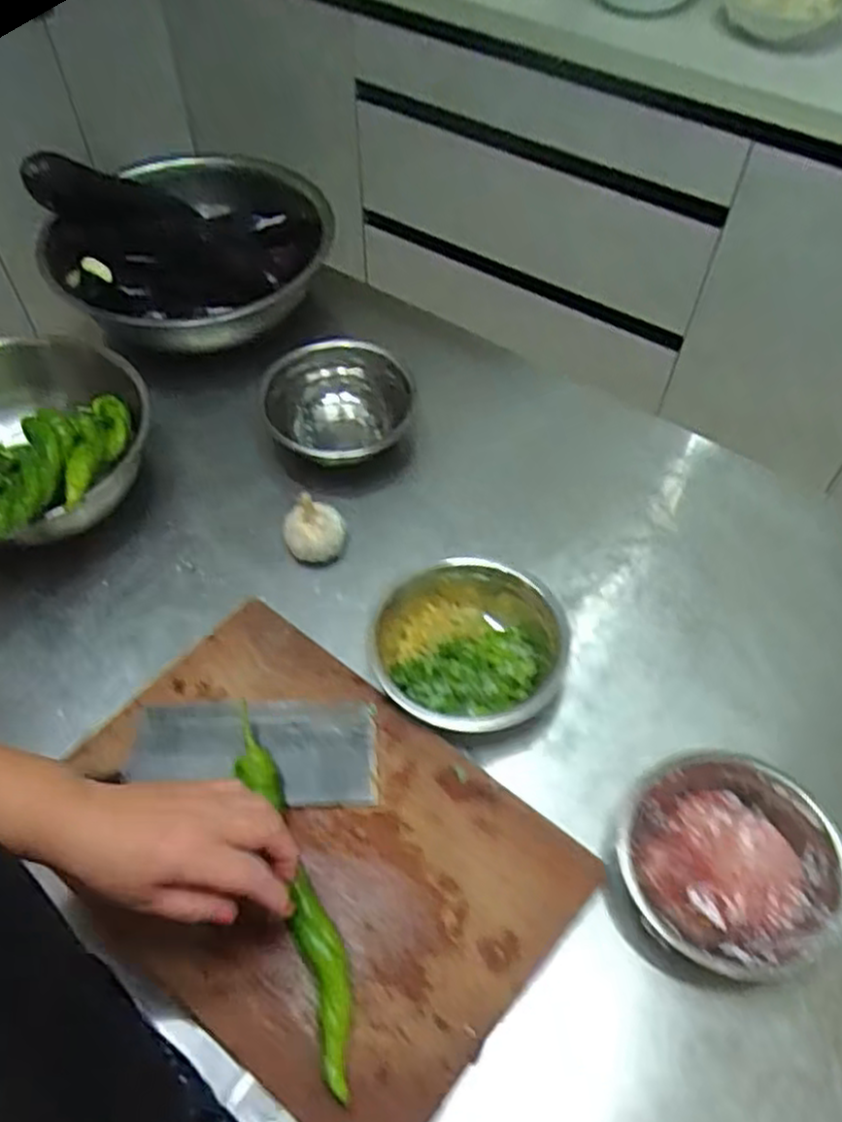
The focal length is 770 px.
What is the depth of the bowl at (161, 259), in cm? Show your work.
Edges: (35, 246), (330, 250)
Real span ≈ 36.8 cm
Span in pixels = √((330 - 35)² + (250 - 246)²) = 295 px
Distance from the camera = focal length × real span / span in pixels = 770 × 36.8 / 295 = 96.1 cm
